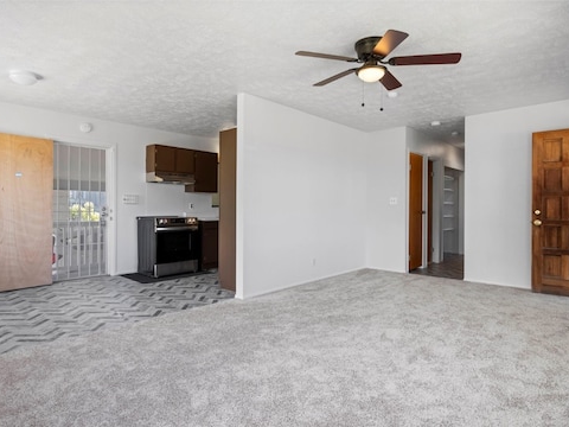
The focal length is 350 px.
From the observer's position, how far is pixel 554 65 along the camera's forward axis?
11.9 ft

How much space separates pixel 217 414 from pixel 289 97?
12.2ft

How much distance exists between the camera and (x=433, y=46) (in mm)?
3159

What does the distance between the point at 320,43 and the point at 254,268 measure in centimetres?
269

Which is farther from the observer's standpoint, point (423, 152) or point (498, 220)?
point (423, 152)

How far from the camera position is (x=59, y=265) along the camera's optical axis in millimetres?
5402

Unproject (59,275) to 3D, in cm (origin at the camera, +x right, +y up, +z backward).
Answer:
(-355, -98, -539)

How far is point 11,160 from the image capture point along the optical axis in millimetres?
4664

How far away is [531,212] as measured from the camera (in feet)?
16.1

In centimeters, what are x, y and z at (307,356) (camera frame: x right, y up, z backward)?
(17, -108, -267)

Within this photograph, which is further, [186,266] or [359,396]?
[186,266]

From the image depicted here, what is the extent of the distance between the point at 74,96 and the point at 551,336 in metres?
5.83

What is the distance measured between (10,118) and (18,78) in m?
1.48

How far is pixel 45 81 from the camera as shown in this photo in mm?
3881

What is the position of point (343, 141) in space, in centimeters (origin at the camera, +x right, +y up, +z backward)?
(101, 125, -615)

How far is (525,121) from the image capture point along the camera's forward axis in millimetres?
5080

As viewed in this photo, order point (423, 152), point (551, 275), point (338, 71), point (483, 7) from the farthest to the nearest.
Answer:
point (423, 152), point (551, 275), point (338, 71), point (483, 7)

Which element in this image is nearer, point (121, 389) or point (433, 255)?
point (121, 389)

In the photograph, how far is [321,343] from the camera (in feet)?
9.62

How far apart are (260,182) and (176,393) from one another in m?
2.88

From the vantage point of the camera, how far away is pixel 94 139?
5.58 metres

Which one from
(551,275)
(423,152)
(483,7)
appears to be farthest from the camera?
(423,152)

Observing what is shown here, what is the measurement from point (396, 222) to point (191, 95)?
13.3 feet
